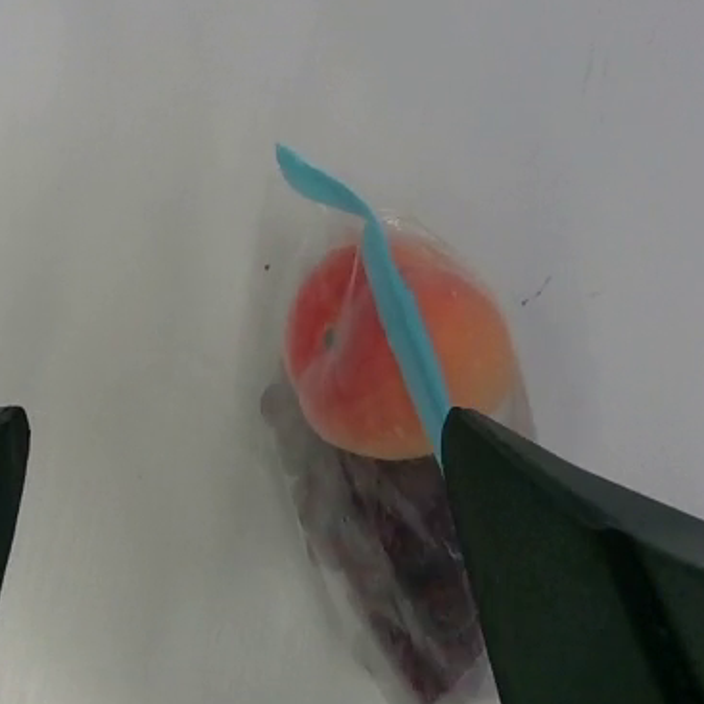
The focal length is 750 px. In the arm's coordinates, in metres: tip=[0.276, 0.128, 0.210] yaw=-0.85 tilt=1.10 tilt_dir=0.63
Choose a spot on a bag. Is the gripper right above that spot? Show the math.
Bag: at (394, 336)
Going straight down, the gripper lands at: (166, 471)
Gap right in the image ≈ 0.065 m
Gap up in the image ≈ 0.038 m
Image right, in the arm's axes = (cos(yaw), sin(yaw)) = (cos(-0.85), sin(-0.85)) = (0.660, -0.751)
Image up, in the arm's axes = (-sin(yaw), cos(yaw)) = (0.751, 0.660)
Move = gap right × image right + gap up × image up = 0.065 × (0.660, -0.751) + 0.038 × (0.751, 0.660) = (0.071, -0.024) m
Target = tip + move = (0.276, 0.128) + (0.071, -0.024) = (0.347, 0.104) m
Distance to move = √(0.071² + (-0.024)²) = 0.075 m
Lined up (within 0.02 m)? 0.075 ≥ 0.02, so no
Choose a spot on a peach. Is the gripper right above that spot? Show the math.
Peach: at (342, 369)
Going straight down, the gripper lands at: (166, 471)
Gap right in the image ≈ 0.053 m
Gap up in the image ≈ 0.030 m
Image right, in the arm's axes = (cos(yaw), sin(yaw)) = (cos(-0.85), sin(-0.85)) = (0.660, -0.751)
Image up, in the arm's axes = (-sin(yaw), cos(yaw)) = (0.751, 0.660)
Move = gap right × image right + gap up × image up = 0.053 × (0.660, -0.751) + 0.030 × (0.751, 0.660) = (0.058, -0.020) m
Target = tip + move = (0.276, 0.128) + (0.058, -0.020) = (0.334, 0.108) m
Distance to move = √(0.058² + (-0.020)²) = 0.061 m
Lined up (within 0.02 m)? 0.061 ≥ 0.02, so no
